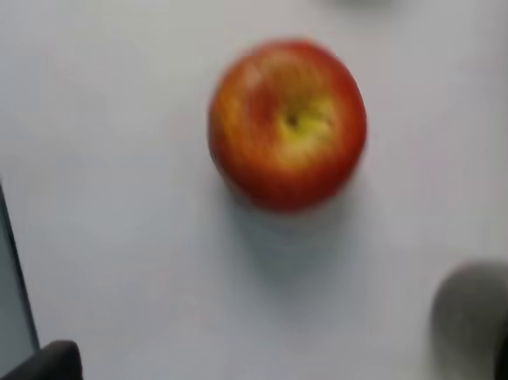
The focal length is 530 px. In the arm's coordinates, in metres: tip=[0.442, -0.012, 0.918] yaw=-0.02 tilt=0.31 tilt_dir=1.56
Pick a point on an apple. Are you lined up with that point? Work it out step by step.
Apple: pixel (288, 122)
Where the gripper would land: (274, 233)
Gap right in the picture: about 0.005 m
Gap up in the picture: about 0.060 m
Picture right, in the arm's axes = (cos(yaw), sin(yaw)) = (cos(-0.02), sin(-0.02)) = (1.000, -0.020)
Picture up, in the arm's axes = (-sin(yaw), cos(yaw)) = (0.020, 1.000)
Move = gap right * picture right + gap up * picture up = 0.005 * (1.000, -0.020) + 0.060 * (0.020, 1.000) = (0.006, 0.060) m
Target = tip + move = (0.442, -0.012) + (0.006, 0.060) = (0.448, 0.048) m
Distance to move = sqrt(0.006^2 + 0.060^2) = 0.060 m
Lined up (within 0.02 m)? 0.060 >= 0.02, so no
